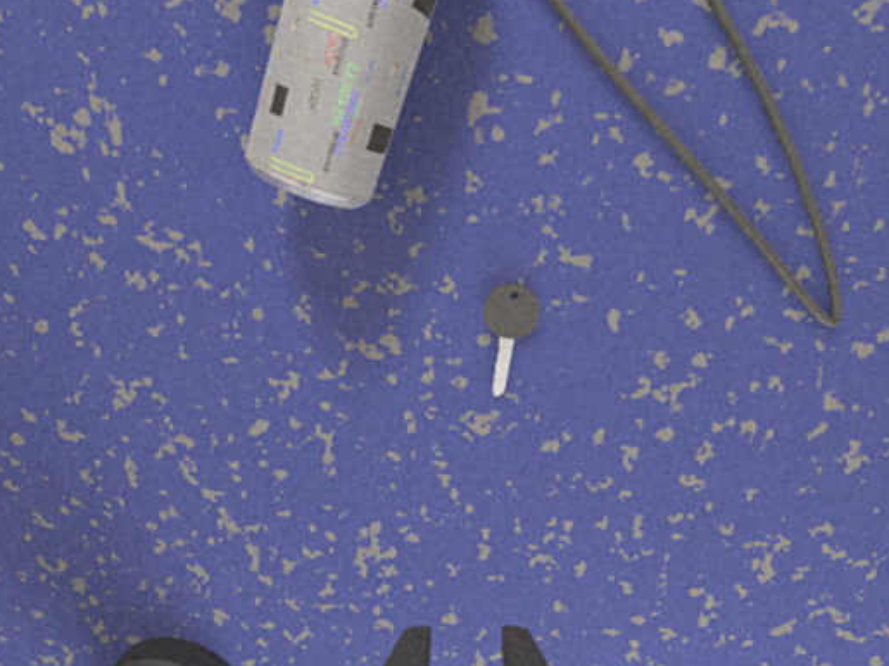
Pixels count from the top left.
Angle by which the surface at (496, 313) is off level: 0°
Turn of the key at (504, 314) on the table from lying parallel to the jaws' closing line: 82°
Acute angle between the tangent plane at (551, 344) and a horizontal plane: 0°
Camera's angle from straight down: 19°
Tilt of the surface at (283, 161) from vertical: 83°
